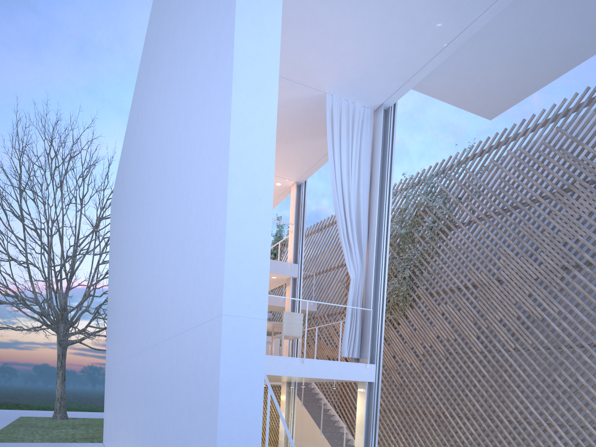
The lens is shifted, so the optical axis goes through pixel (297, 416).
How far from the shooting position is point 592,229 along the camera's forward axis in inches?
221

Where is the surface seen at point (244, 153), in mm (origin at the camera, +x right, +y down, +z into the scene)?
(-213, -1037, 1894)

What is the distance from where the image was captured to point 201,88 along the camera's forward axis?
2.33 metres

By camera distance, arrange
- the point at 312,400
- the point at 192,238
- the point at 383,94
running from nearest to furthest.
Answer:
the point at 192,238 → the point at 383,94 → the point at 312,400

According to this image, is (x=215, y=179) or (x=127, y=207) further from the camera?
(x=127, y=207)

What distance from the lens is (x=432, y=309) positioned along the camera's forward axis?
6.13 meters

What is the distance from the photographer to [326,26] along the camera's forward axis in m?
3.45

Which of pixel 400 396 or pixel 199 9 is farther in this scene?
pixel 400 396

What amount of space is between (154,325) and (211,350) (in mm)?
1671

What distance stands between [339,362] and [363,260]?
1.02 meters

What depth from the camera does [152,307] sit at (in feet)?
11.9

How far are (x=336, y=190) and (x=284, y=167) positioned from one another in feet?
5.58

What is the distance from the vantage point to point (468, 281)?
5.69 metres

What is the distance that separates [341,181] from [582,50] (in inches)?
83.3

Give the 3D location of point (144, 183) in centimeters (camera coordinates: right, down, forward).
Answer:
(-136, -207, 426)

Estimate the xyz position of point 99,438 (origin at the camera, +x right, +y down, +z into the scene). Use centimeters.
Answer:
(-396, 45, 953)

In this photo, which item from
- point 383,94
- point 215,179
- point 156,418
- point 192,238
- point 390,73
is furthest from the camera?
point 383,94

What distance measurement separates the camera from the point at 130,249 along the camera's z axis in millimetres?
5220

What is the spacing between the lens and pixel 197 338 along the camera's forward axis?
227cm

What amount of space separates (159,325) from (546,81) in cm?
403

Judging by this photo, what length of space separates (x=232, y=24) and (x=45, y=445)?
770cm

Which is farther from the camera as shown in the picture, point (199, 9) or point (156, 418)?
point (156, 418)

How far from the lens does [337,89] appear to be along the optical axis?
13.6ft
